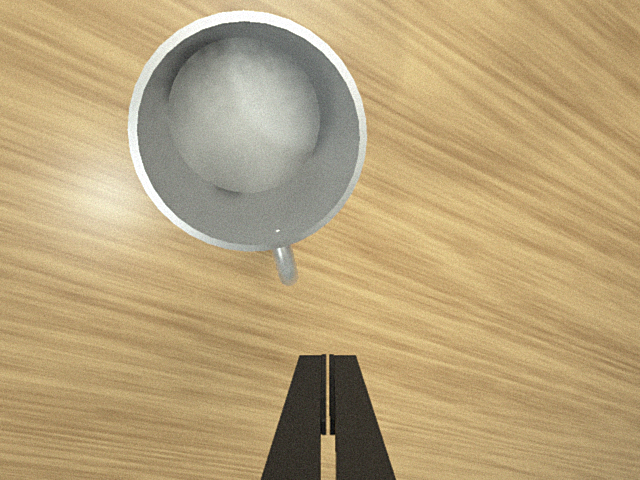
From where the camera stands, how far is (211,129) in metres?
0.224

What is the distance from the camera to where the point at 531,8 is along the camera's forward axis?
23.8 centimetres

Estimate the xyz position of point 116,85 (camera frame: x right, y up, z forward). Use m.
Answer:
(-0.107, 0.081, 0.210)

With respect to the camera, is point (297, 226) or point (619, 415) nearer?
point (297, 226)

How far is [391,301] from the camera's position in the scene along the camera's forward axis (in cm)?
30.1

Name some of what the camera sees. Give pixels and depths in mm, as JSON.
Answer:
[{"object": "mug", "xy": [248, 133], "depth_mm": 229}]

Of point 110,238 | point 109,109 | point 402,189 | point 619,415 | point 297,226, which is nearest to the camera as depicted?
point 297,226

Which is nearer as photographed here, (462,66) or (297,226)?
(297,226)

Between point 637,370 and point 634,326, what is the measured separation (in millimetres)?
61

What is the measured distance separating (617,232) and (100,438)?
0.431m

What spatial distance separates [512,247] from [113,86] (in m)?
0.286

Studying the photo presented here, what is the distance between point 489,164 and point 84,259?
10.57 inches

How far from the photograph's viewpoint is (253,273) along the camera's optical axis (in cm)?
26.9

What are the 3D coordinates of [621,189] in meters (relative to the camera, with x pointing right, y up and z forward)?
(0.230, 0.039, 0.304)

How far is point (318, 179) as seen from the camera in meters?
0.207

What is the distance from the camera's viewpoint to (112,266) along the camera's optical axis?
24.7cm

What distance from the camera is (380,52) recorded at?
23.0 cm

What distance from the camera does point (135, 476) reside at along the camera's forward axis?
0.317 meters
